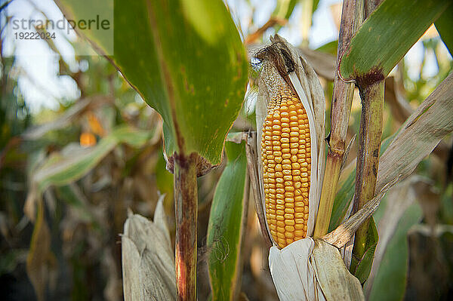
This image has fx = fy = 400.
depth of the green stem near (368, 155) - 379mm
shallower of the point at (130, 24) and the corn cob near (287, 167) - the point at (130, 24)
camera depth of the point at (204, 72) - 304mm
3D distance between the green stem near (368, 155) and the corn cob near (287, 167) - 77mm
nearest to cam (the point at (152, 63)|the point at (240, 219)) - the point at (152, 63)
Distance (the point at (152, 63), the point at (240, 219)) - 261mm
